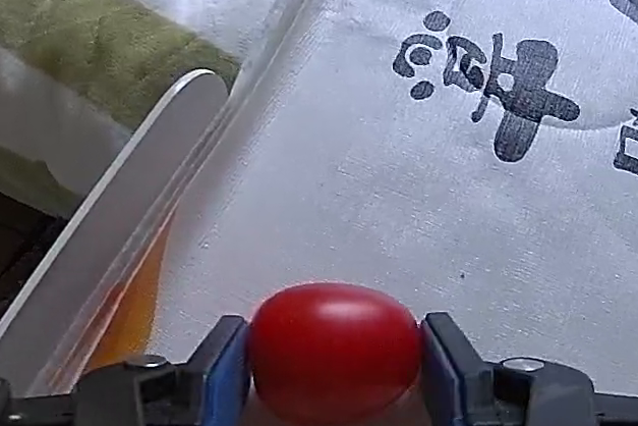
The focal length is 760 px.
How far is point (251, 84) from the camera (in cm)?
19.8
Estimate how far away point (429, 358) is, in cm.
13.0
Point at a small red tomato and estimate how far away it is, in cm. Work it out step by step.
Position in the image: (336, 355)
Opposite edges: (334, 283), (334, 424)
Span in the image = 424 − 283 = 141 px
Actual span ≈ 2.6 cm
Distance from the camera = focal length × actual span ÷ span in the image = 760 × 2.6 ÷ 141 = 14.0 cm
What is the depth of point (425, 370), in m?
0.133
